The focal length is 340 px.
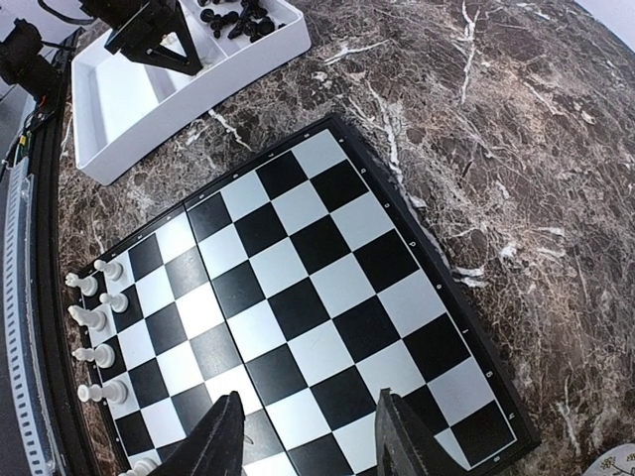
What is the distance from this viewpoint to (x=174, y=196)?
286 millimetres

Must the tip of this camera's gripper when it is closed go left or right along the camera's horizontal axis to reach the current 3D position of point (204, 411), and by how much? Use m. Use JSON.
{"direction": "left", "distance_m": 0.070}

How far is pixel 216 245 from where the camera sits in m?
0.24

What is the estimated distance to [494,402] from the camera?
0.17 meters

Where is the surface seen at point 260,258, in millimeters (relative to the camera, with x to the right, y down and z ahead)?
(-32, 13, 229)

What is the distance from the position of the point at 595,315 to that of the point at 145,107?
467mm

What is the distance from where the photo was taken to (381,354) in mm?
191

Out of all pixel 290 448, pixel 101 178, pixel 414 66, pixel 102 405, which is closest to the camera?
pixel 290 448

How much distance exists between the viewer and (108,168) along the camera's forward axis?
29.5cm

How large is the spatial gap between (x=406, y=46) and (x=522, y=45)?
12.7 cm

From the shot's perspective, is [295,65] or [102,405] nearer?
[102,405]

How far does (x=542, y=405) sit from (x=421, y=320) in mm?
108

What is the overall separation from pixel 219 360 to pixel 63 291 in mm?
209

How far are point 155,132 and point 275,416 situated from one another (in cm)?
27.0

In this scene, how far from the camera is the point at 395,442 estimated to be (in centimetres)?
7.4

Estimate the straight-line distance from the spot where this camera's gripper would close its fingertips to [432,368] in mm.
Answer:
117

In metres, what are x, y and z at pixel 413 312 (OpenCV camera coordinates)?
(0.063, 0.045, 0.195)

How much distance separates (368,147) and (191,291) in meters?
0.17

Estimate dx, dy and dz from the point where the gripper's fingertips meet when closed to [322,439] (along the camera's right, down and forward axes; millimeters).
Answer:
(8, 69, 87)

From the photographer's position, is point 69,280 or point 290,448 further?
point 69,280

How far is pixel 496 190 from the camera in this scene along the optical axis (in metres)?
0.22

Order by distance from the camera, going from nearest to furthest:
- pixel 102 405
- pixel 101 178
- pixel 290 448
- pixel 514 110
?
pixel 290 448
pixel 102 405
pixel 514 110
pixel 101 178

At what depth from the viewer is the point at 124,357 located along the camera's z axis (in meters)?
0.23

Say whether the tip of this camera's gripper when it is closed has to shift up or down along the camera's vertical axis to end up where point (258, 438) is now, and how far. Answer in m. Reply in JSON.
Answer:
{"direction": "down", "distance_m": 0.075}

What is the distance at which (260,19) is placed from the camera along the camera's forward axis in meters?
0.35

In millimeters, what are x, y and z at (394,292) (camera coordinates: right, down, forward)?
(53, 33, 202)

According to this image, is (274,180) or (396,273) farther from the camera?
(274,180)
